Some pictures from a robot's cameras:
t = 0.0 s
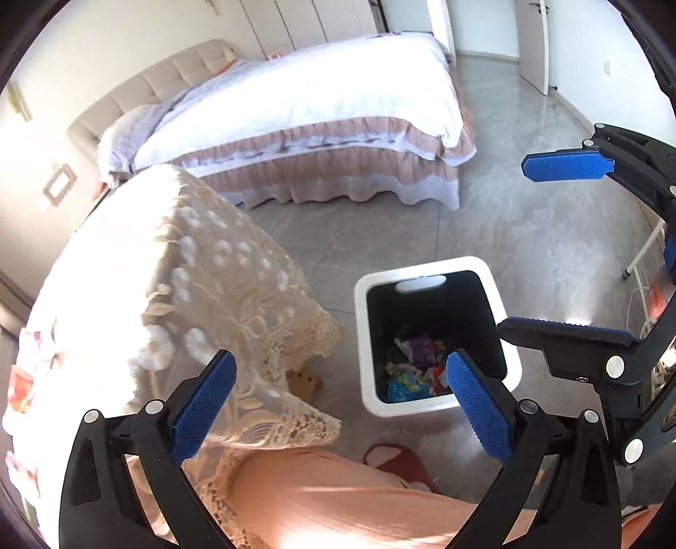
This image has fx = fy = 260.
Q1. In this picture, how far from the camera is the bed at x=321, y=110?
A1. approximately 60.2 cm

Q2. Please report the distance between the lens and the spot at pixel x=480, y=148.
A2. approximately 92.8 cm

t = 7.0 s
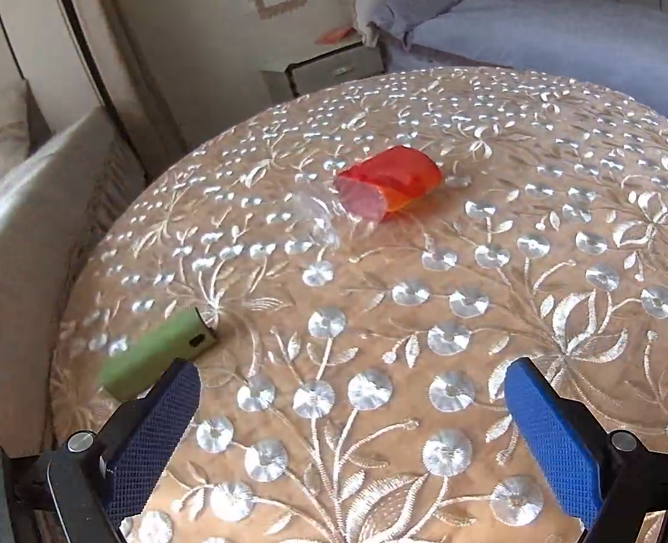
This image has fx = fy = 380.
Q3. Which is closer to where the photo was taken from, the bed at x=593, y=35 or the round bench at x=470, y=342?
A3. the round bench

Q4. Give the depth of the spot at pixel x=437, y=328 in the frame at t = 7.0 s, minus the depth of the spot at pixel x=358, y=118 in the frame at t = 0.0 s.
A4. -37.6 cm

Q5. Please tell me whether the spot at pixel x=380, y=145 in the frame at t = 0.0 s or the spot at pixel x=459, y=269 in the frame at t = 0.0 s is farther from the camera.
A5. the spot at pixel x=380, y=145 in the frame at t = 0.0 s

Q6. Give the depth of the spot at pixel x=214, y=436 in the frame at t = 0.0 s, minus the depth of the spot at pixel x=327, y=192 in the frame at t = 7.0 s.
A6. -24.7 cm

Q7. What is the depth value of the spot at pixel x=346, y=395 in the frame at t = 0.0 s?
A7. approximately 56.7 cm

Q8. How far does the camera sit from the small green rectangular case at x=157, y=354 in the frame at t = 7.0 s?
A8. approximately 23.0 cm

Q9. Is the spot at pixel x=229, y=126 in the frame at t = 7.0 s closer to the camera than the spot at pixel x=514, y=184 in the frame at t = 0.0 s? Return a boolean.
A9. false

